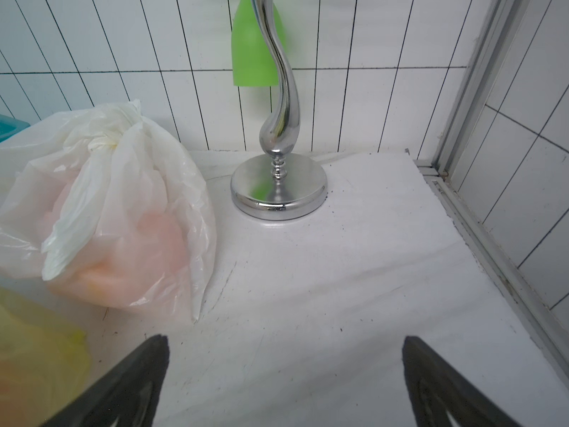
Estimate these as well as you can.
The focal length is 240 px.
> What's the distance between pixel x=408, y=301 and pixel x=252, y=359? I need it in cm. Reply in plain English.
Pixel x=408, y=301 and pixel x=252, y=359 sit about 15.2 centimeters from each other.
> Estimate depth: pixel x=408, y=301. I need it in cm. Reply in plain English.
Pixel x=408, y=301 lies at roughly 22.8 centimeters from the camera.
> closer to camera: pixel x=153, y=279 or pixel x=40, y=204? Reply in plain English.
Of pixel x=40, y=204 and pixel x=153, y=279, the one nearer the lens is pixel x=153, y=279.
> Which is the more distant of pixel x=252, y=359 and pixel x=398, y=158? Reply in plain English.
For pixel x=252, y=359 versus pixel x=398, y=158, the deeper object is pixel x=398, y=158.
> Where along the depth axis is pixel x=554, y=90, counting from the camera? I need it in cm. Reply in plain English.
Pixel x=554, y=90 has a depth from the camera of 25.2 centimeters.
> Along the viewing direction, how far away is pixel x=248, y=27? I need it in cm. Reply in plain English.
The distance between the camera and pixel x=248, y=27 comes out to 30.6 centimeters.
